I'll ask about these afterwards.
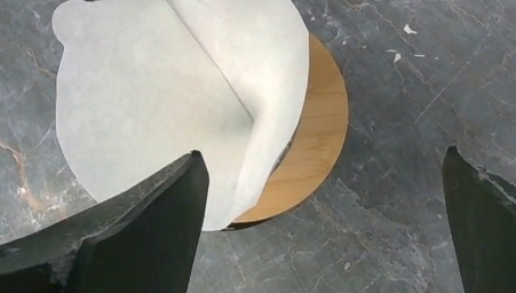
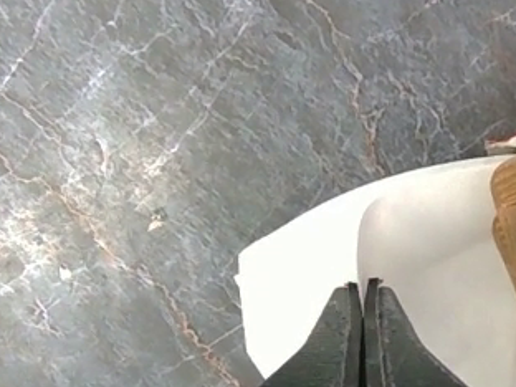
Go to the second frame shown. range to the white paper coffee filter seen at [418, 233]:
15.2 centimeters
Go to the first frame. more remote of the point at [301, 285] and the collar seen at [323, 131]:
the point at [301, 285]
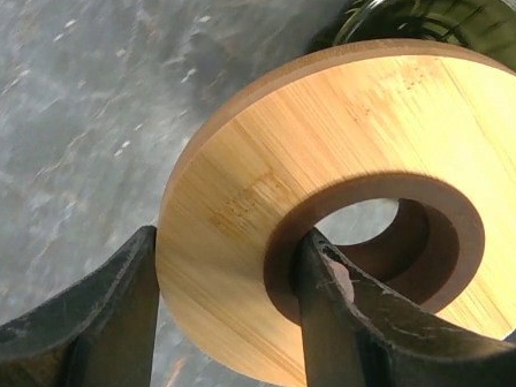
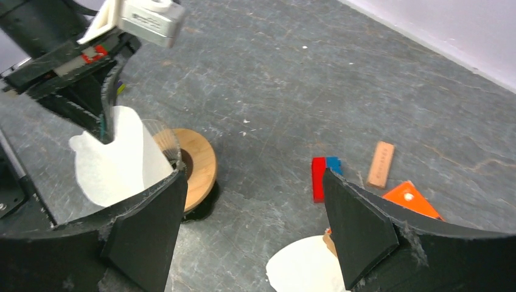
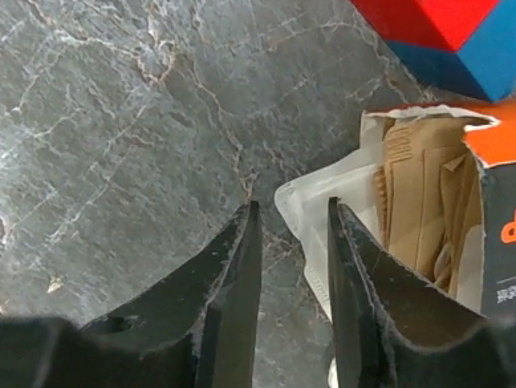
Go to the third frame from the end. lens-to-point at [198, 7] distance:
28.1 centimeters
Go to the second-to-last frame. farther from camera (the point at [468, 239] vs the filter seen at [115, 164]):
the filter seen at [115, 164]
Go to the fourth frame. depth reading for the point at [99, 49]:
19.9 centimeters
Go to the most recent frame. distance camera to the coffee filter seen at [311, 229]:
15.8 centimeters
